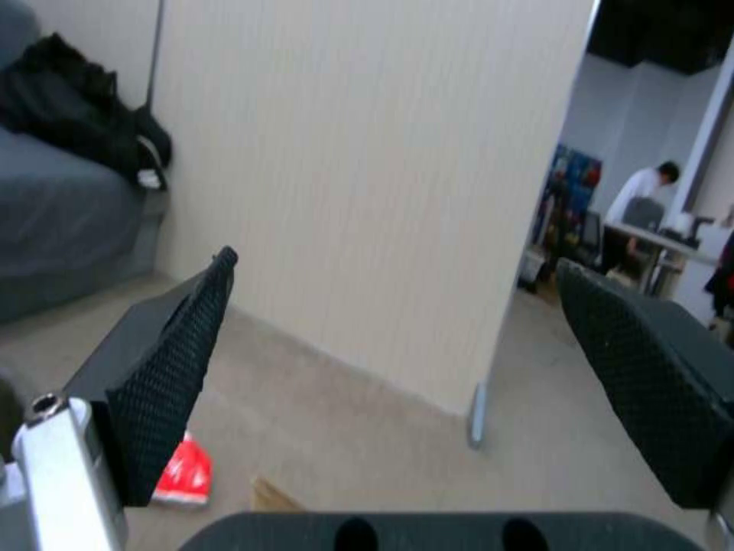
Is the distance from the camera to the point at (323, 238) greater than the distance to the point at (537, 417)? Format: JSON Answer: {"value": false}
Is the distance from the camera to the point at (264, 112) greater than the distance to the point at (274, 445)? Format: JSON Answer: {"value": true}
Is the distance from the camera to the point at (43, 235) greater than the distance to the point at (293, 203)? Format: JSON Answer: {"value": false}
